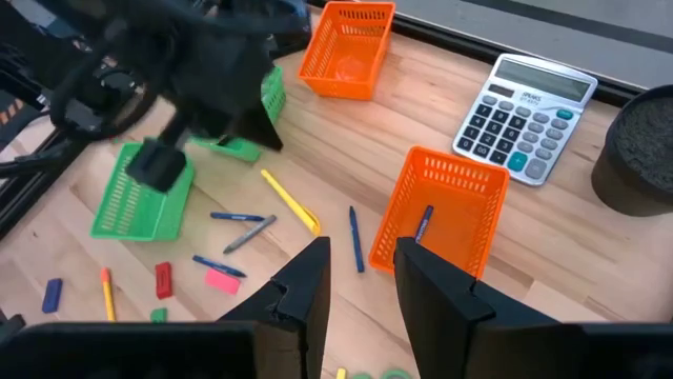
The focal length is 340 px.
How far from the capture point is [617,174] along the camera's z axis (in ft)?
1.079

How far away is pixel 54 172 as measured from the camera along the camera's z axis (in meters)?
0.615

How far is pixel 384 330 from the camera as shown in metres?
0.393

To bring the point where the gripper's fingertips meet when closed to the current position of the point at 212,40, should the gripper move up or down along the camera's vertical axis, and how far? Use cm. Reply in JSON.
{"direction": "up", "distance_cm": 11.7}

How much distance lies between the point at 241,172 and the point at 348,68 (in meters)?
0.239

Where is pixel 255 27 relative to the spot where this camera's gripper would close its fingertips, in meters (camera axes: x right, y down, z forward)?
(-0.062, -0.125, 0.111)

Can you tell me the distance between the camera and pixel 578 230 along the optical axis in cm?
38.4

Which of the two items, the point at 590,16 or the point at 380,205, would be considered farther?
the point at 590,16

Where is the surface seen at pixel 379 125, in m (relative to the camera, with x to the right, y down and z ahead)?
(0.066, -0.098, 0.500)

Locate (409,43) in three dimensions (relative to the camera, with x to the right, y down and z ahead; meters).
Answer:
(0.121, -0.239, 0.545)

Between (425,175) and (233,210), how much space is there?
0.278 meters

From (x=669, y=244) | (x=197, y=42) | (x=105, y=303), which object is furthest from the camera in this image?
(x=105, y=303)

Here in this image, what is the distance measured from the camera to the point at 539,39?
4.550 ft

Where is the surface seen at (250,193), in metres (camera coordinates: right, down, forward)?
(-0.124, 0.001, 0.509)

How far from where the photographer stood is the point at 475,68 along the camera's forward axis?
1.632ft

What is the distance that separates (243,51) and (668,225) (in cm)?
46.1

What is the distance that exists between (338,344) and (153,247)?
0.317 m

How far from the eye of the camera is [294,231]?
18.44 inches

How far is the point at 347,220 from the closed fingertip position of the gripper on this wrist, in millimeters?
347

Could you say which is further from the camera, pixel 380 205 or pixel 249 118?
pixel 380 205

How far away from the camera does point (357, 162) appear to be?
1.595 ft

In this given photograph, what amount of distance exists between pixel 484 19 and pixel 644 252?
4.714ft

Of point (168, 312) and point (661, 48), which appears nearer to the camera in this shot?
point (168, 312)

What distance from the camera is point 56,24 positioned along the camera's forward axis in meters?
0.502

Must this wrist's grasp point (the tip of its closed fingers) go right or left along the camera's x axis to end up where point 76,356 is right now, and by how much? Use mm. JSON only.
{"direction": "left", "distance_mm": 37}

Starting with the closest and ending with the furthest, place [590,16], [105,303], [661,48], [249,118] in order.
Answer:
[249,118]
[105,303]
[661,48]
[590,16]

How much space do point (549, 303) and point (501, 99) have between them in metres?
0.254
